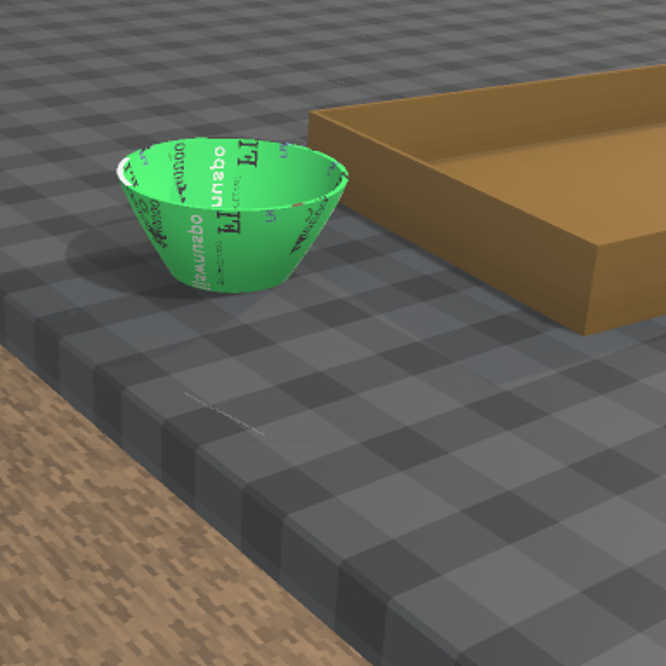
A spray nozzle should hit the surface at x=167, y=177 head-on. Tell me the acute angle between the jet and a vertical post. 65°
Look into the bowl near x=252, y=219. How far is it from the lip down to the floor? 4.7 cm
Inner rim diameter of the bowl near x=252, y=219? 10.3 cm
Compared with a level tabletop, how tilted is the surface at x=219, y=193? 62°
